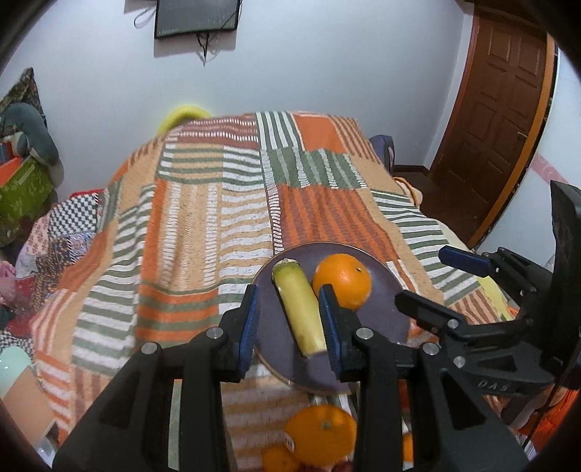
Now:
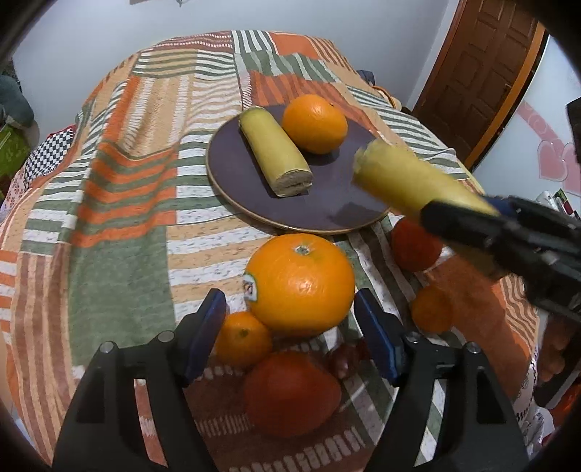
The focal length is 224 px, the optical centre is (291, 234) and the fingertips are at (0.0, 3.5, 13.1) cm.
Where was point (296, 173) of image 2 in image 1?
[324, 349]
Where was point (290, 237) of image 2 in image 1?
[317, 410]
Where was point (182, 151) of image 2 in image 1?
[221, 304]
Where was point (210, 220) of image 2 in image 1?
[253, 377]
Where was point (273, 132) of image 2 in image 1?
[305, 303]
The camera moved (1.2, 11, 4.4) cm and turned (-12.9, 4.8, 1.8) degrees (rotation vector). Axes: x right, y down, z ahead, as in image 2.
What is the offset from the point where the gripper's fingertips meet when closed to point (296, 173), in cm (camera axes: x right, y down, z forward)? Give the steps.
Match in image 1: (324, 349)
Lens distortion: too large to triangulate
Depth ≈ 17.0 cm
Right of the camera ≈ 0.4 cm
Down from the camera ≈ -4.8 cm
Offset = (right, down, depth) − fingertips = (0.4, -4.8, 17.0) − (0.0, 3.5, 13.1) = (0.4, -8.3, 3.9) cm
Would closing now pinch that exact spot? no
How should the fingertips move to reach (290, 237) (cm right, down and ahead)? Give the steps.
Match in image 1: (317, 410)
Lens distortion: too large to triangulate
Depth ≈ 12.4 cm
Right of the camera = (x − centre x) × depth ÷ focal length = (290 − 291) × 12.4 ÷ 224 = -0.1 cm
Down from the camera = (y − centre y) × depth ÷ focal length = (237 − 234) × 12.4 ÷ 224 = 0.2 cm
Offset = (right, down, depth) − fingertips = (-0.1, 0.2, 12.4) − (0.0, 3.5, 13.1) = (-0.1, -3.3, -0.7) cm
Would closing now pinch that exact spot? no
